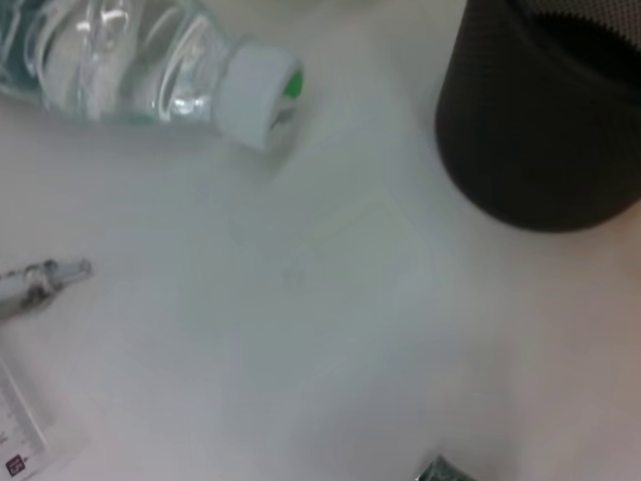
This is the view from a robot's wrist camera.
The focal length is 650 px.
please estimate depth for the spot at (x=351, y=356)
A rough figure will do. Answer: I'd say 223 millimetres.
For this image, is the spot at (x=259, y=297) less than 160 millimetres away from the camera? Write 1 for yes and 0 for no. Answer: 0
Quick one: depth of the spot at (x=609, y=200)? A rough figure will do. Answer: 197 millimetres or so.
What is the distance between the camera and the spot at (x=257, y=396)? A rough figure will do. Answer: Close to 221 millimetres.
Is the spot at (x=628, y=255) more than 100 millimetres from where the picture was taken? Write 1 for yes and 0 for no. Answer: 1
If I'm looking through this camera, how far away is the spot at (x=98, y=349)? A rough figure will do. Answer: About 228 millimetres.
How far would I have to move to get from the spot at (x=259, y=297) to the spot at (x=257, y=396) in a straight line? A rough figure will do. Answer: It's about 33 millimetres.
